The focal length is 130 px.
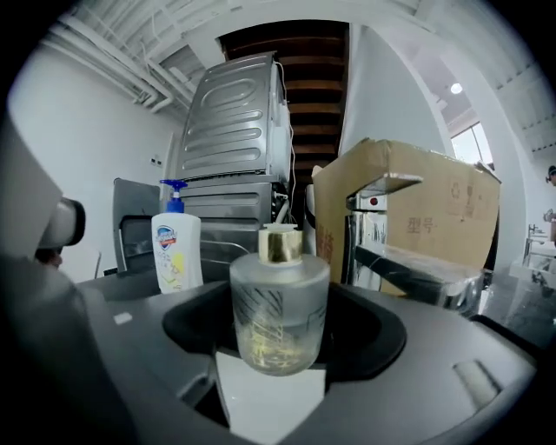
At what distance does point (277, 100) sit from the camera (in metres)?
0.525

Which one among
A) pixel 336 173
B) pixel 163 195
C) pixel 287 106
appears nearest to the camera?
pixel 336 173

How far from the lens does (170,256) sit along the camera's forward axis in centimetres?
16.7

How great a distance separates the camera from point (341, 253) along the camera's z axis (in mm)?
254

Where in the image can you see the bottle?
(280, 322)

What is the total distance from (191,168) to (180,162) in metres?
0.095

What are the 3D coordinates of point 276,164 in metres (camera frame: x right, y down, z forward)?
(-0.011, -0.222, 0.505)

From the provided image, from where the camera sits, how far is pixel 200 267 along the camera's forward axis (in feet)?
0.658

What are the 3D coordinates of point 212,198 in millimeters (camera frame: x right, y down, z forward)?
(-270, -85, 492)

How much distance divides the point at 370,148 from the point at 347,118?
1701mm

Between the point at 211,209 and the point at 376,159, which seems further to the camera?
the point at 211,209

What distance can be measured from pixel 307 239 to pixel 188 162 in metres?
0.973

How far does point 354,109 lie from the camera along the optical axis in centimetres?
112.5

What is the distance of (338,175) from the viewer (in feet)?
0.913

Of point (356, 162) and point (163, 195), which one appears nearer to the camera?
point (356, 162)

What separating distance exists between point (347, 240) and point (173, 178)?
2562 millimetres

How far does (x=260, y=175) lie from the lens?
465 millimetres

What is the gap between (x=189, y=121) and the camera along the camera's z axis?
50.6 cm
